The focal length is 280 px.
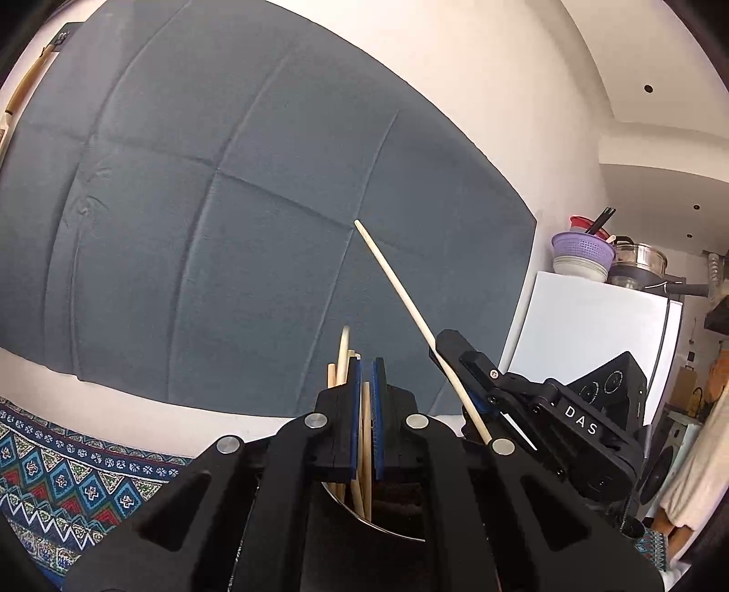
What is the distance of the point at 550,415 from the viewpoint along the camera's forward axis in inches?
4.02

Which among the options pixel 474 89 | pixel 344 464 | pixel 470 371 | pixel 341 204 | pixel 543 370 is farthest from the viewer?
pixel 543 370

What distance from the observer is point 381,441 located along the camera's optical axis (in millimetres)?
73

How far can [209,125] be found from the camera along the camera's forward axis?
25.7 cm

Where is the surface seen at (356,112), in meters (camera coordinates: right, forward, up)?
(-0.012, 0.359, 0.280)

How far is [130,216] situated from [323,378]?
1.171ft

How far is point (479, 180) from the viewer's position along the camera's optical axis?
0.541 metres

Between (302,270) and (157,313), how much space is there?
0.200 metres

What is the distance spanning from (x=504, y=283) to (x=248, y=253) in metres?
0.614

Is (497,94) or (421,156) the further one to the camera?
(497,94)

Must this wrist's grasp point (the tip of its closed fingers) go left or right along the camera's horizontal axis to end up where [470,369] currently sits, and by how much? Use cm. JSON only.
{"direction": "right", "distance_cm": 6.0}

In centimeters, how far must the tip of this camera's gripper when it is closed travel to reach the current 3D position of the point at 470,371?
6.2

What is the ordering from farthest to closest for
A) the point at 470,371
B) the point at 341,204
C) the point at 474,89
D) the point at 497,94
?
the point at 497,94 > the point at 474,89 > the point at 341,204 > the point at 470,371

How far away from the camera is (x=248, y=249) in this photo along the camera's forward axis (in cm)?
32.2

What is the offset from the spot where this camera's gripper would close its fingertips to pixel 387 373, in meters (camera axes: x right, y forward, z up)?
(0.043, 0.361, -0.103)

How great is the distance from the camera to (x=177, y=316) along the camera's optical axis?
0.288m

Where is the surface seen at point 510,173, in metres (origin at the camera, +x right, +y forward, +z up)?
(0.382, 0.608, 0.321)

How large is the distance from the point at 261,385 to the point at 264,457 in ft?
1.083

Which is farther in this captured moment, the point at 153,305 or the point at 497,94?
the point at 497,94

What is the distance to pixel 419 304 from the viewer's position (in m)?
0.501

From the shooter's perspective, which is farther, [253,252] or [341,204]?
[341,204]

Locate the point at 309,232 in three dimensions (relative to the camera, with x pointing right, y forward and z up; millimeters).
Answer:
(-72, 363, 85)

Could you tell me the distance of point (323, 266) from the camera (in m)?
0.383

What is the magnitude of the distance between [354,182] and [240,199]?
165 millimetres

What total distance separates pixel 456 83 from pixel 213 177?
52.7 centimetres

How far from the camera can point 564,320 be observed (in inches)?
26.39

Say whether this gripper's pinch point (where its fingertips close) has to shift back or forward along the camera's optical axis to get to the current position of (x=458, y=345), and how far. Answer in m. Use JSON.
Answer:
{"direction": "forward", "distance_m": 0.025}
